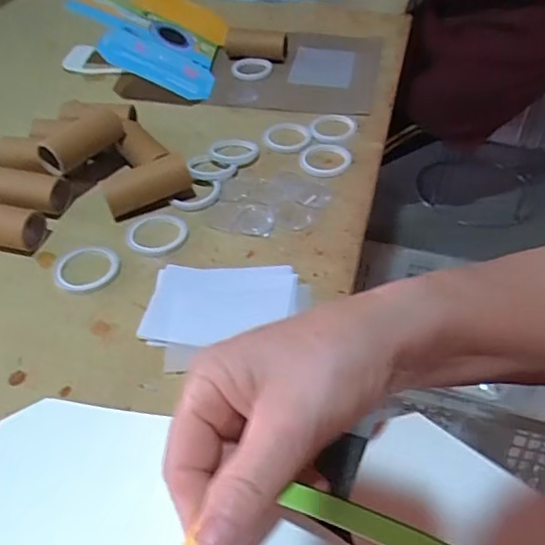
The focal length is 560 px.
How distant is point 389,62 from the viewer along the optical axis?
668 millimetres

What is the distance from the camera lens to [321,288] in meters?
0.41

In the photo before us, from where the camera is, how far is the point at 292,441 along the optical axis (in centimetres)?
21.3

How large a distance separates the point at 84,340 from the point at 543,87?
1.32m

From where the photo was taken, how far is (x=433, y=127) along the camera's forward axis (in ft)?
4.31

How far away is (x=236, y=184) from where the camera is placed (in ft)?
1.64

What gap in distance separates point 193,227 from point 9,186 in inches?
6.29

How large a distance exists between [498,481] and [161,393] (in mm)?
193

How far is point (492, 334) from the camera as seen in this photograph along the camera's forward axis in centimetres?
27.4

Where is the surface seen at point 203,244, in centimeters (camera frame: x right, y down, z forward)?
(-5.5, -2.2, 44.5)

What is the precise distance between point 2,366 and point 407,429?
258 mm

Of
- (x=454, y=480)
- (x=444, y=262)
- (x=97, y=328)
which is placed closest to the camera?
(x=454, y=480)

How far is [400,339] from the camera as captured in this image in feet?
0.79

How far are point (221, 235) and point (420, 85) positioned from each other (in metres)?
0.87

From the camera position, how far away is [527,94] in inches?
51.58

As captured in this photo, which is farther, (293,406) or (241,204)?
(241,204)

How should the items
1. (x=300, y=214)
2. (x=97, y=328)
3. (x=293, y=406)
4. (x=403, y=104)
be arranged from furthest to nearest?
(x=403, y=104) → (x=300, y=214) → (x=97, y=328) → (x=293, y=406)

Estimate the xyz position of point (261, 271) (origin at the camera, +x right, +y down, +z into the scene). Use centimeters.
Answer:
(-0.8, -0.1, 42.1)

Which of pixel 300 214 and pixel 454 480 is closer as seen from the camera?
pixel 454 480

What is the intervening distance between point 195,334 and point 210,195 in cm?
14.9

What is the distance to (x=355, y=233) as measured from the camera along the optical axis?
44.9cm

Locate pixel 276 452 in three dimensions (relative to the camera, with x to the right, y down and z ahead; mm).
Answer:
(1, 66, 211)

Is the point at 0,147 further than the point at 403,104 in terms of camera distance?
No
